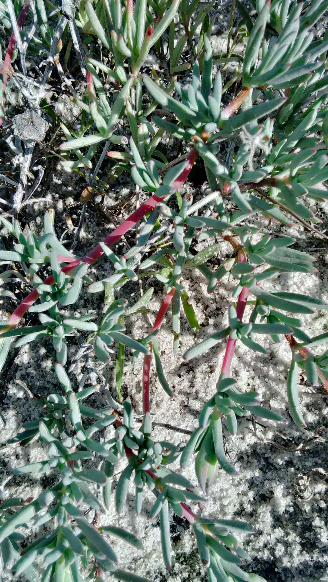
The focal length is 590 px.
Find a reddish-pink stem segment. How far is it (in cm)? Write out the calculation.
Position in the image: (88, 255)
Opposite edges: (8, 319), (163, 196)
Apparent span = sqrt((163 - 8)^2 + (319 - 196)^2) = 198 px
Real span ≈ 11.0 cm
Distance = focal length * real span / apparent span = 590 * 11.0 / 198 = 32.8 cm
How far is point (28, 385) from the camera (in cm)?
38.3
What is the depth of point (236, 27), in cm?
41.4
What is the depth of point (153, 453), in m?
0.313
